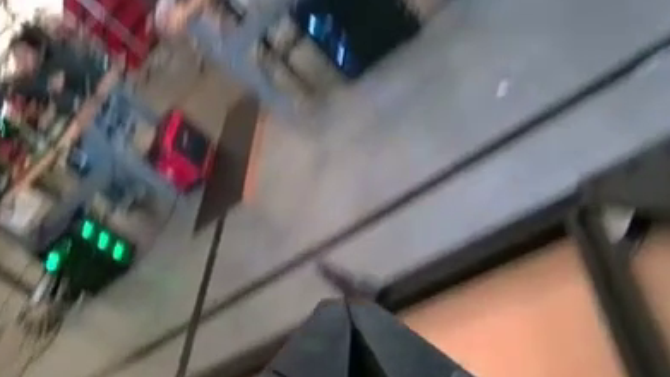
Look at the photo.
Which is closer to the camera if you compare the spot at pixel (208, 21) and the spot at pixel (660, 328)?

spot at pixel (660, 328)

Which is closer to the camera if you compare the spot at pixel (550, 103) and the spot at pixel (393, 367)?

spot at pixel (393, 367)

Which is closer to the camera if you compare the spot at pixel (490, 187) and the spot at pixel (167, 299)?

spot at pixel (490, 187)

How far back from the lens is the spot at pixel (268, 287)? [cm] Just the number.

217

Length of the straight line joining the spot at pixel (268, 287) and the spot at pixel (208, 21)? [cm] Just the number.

154

